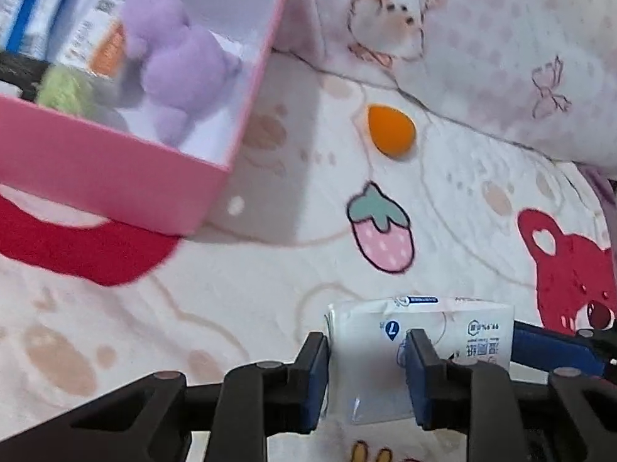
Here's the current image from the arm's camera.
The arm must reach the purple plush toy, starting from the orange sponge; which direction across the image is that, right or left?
Left
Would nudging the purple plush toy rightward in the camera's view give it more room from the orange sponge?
No
